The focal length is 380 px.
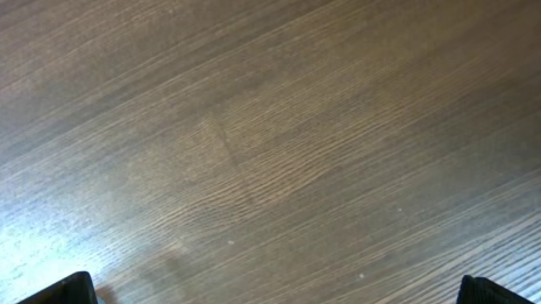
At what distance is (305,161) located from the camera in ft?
1.115

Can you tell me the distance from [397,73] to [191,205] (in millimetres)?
222

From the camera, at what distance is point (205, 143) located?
1.146 ft

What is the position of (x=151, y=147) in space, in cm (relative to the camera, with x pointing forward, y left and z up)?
(35.3, 10.9, 0.4)

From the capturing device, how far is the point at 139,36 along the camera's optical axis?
1.194 feet

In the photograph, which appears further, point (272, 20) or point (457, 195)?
point (272, 20)

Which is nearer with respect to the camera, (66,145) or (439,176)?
(439,176)

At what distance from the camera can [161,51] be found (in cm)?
36.1

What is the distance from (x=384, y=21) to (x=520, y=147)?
0.167m

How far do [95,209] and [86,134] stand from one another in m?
0.070

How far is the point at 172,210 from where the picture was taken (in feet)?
1.137

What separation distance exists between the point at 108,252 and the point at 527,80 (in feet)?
1.347

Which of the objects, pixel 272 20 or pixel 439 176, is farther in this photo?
pixel 272 20

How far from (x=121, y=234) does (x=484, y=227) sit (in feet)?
1.064

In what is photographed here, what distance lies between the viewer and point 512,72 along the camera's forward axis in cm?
33.2

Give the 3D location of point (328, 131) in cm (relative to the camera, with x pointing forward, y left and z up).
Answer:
(34.0, -5.3, 1.9)

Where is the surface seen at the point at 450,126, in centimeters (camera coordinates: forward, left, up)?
(33.2, -16.2, 2.3)

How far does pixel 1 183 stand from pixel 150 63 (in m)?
0.179

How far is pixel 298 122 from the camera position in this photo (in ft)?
1.127

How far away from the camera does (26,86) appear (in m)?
0.369

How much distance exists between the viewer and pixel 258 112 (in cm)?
34.8
